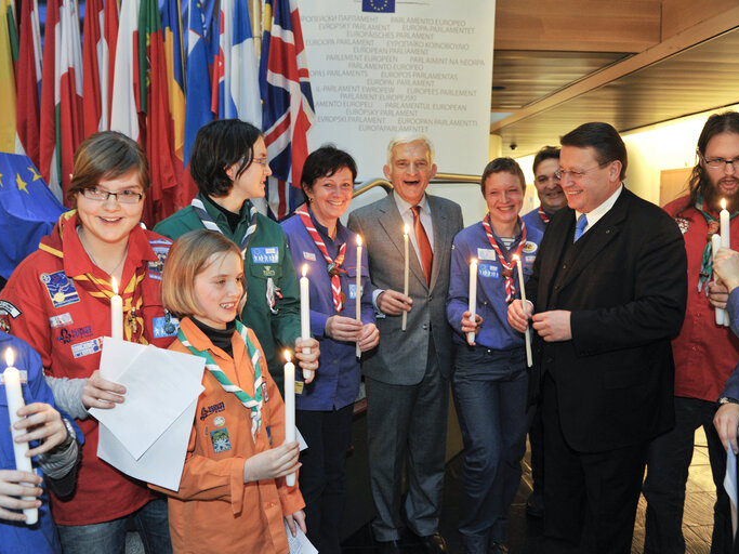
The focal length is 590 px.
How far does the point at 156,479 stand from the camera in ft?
5.28

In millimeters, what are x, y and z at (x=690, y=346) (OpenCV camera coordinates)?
(1448, 315, 2702)

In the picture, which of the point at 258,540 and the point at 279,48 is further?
the point at 279,48

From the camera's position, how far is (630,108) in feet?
37.1

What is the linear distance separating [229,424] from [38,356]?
1.86 ft

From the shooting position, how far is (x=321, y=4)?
472 cm

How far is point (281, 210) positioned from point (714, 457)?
2945 mm

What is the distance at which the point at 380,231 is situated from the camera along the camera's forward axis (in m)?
3.26

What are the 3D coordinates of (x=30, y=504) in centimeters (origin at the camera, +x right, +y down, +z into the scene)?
(-72, 48, 123)

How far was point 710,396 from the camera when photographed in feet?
8.58

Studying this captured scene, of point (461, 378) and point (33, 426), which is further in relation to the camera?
point (461, 378)

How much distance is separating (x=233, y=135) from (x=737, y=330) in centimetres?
193

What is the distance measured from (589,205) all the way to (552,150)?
1.61 metres

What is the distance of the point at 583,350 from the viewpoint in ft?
7.90

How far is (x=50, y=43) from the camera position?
150 inches

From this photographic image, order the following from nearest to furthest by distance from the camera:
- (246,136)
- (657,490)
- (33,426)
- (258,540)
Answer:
(33,426) < (258,540) < (246,136) < (657,490)

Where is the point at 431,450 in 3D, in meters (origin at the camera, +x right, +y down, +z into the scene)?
(0.34, 0.97, 3.32)

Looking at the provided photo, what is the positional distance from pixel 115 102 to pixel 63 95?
348mm

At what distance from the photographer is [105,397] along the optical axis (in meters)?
1.52

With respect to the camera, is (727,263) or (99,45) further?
(99,45)

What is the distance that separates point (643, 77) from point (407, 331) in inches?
258

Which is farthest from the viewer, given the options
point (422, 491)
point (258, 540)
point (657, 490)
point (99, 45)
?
point (99, 45)

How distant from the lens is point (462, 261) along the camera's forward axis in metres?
3.16
